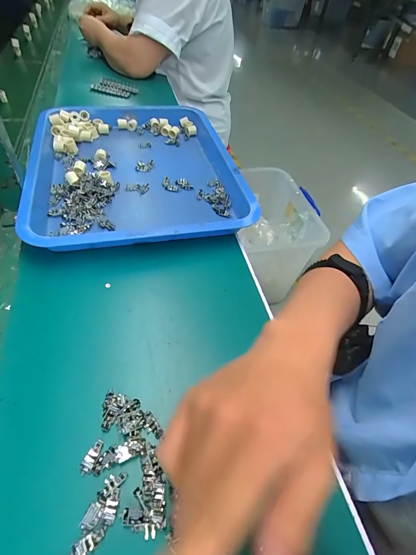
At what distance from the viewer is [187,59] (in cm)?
94.6

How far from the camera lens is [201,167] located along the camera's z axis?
599 millimetres

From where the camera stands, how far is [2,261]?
40.3 centimetres

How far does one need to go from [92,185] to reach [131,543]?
18.05 inches

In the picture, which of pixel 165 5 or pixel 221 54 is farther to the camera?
pixel 221 54

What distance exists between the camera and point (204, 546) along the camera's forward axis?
0.419 ft

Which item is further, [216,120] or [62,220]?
[216,120]

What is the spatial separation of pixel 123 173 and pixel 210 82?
0.71m

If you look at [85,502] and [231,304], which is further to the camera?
[231,304]

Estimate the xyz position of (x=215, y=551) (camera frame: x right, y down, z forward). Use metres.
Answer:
(0.003, 0.112, 0.125)

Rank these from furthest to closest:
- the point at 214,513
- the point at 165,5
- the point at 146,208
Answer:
the point at 165,5
the point at 146,208
the point at 214,513

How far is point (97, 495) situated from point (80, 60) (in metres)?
1.25

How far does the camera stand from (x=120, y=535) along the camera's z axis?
23.6cm

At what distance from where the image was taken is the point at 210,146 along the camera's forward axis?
0.62m

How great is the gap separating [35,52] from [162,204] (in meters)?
1.06

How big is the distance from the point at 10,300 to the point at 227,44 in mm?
1024

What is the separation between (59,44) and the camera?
1105 mm

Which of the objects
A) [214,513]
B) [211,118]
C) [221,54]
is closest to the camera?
[214,513]

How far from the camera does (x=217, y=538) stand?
12.8cm

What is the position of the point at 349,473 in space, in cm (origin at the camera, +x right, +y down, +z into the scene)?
(13.5, 18.7, 29.1)

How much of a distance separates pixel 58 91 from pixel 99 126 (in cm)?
29.2

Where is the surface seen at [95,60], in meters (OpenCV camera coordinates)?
(-0.370, -0.717, 1.003)

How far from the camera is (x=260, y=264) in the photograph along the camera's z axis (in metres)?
1.03
